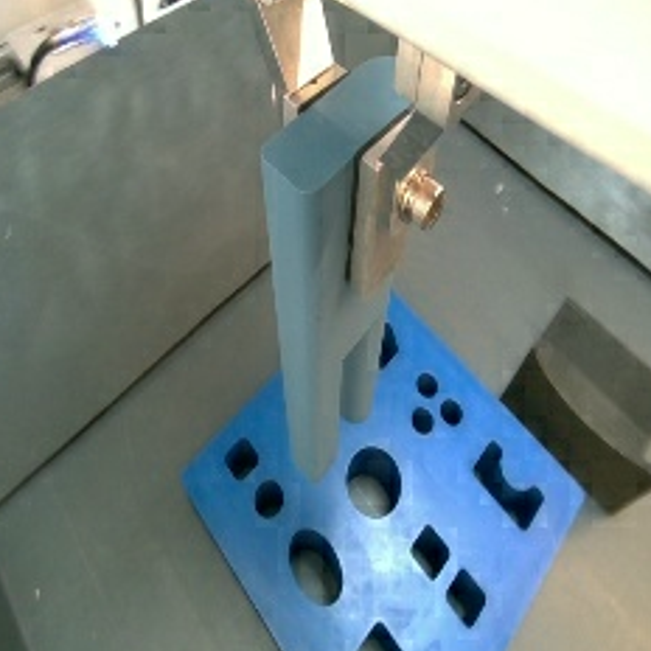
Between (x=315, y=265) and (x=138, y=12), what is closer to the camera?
(x=315, y=265)

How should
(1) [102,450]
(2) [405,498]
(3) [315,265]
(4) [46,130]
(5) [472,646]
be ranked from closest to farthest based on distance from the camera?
1. (3) [315,265]
2. (5) [472,646]
3. (2) [405,498]
4. (4) [46,130]
5. (1) [102,450]

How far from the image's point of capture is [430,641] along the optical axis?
0.980 feet

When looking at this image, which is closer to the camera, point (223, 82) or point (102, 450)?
point (102, 450)

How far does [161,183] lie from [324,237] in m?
0.33

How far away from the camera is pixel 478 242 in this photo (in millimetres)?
521

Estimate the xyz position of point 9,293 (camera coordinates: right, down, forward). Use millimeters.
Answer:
(-263, -20, 356)

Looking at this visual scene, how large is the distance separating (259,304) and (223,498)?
0.589 feet

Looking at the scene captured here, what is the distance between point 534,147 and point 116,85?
0.49 meters

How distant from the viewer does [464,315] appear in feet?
1.56

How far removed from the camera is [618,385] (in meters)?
0.43

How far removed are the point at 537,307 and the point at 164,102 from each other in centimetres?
41.7

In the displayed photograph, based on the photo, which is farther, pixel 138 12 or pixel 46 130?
pixel 138 12

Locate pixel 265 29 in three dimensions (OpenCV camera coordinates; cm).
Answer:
(-1.8, -6.5, 12.7)

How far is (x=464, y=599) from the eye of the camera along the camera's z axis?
0.33 metres

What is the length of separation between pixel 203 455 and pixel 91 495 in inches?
4.61

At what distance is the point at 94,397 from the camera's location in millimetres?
399

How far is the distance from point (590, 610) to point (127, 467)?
0.40m

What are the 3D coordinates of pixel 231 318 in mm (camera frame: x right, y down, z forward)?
(-99, -6, 461)

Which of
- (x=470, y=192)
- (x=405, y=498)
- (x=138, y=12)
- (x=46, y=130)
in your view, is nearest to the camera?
(x=405, y=498)

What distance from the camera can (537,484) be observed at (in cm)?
35.0

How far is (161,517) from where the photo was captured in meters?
0.37

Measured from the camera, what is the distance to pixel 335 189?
0.404 ft
